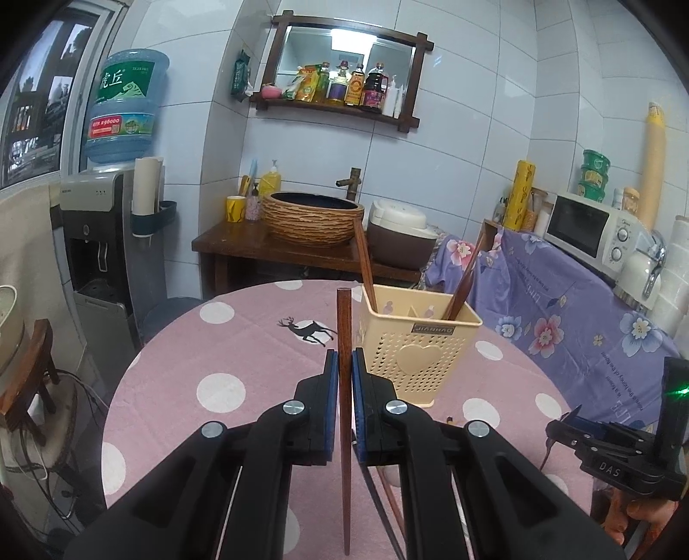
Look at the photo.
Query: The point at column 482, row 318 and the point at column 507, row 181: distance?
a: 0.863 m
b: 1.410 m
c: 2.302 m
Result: a
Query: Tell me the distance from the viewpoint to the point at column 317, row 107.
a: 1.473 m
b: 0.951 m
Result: b
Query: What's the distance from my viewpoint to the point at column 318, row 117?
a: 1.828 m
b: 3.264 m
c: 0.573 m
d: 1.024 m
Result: d
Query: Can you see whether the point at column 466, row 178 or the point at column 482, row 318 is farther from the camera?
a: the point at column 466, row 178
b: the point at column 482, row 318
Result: a
